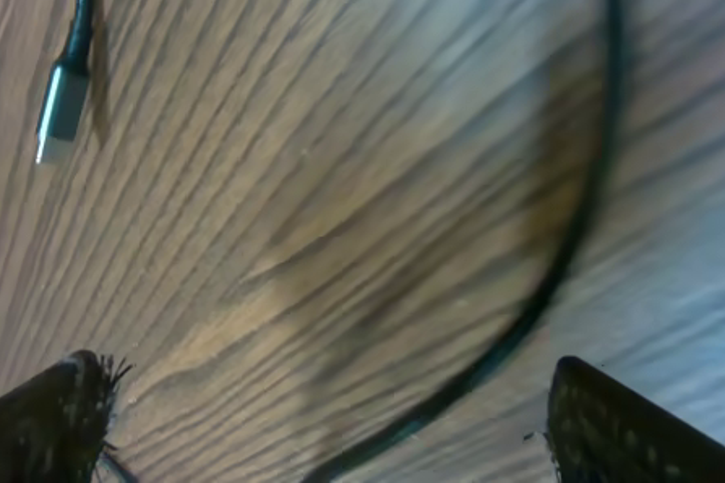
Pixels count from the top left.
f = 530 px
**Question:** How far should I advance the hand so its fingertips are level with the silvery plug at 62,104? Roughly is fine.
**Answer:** 89 mm.

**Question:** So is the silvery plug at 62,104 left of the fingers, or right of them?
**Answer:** Left.

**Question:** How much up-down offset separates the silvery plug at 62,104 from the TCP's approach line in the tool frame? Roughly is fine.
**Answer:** 27 mm up.

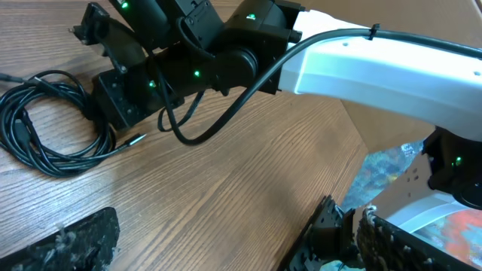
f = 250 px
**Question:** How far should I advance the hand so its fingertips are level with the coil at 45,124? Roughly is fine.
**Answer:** 215 mm.

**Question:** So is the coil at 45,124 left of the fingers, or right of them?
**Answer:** Left.

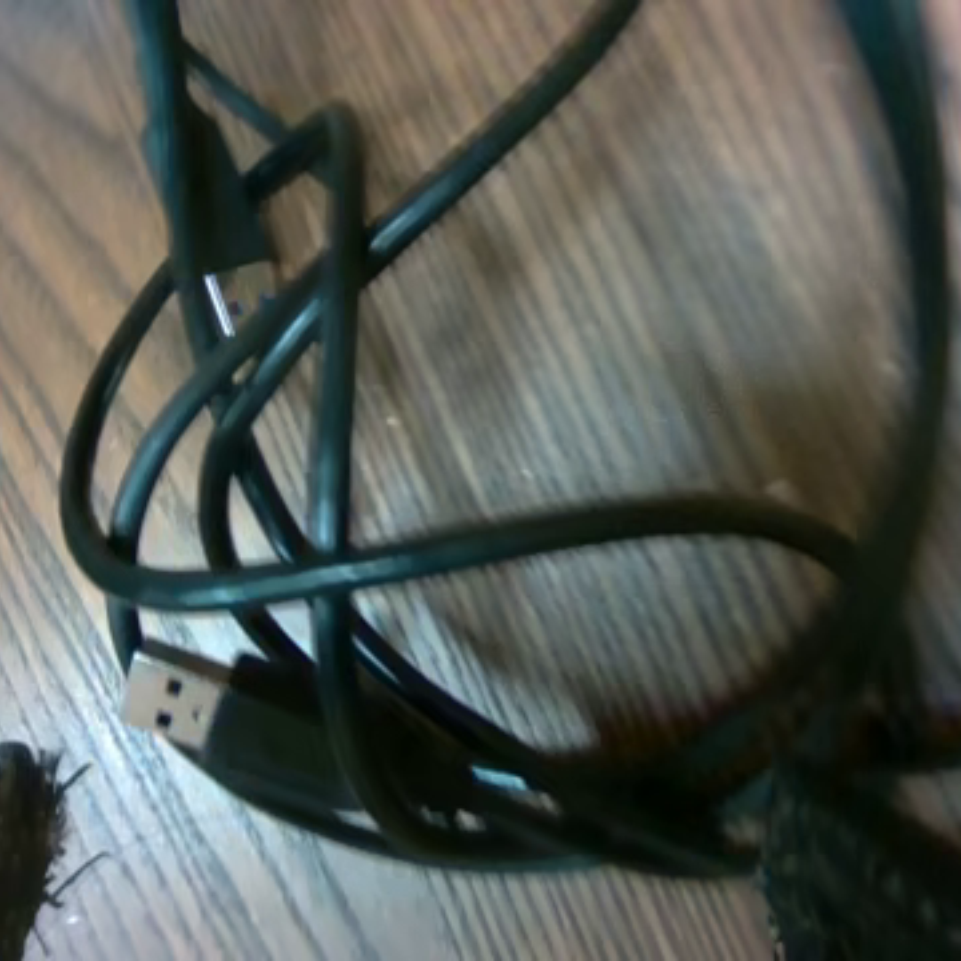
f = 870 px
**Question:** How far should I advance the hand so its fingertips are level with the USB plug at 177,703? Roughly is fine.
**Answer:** 18 mm.

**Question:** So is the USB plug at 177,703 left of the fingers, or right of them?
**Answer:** Left.

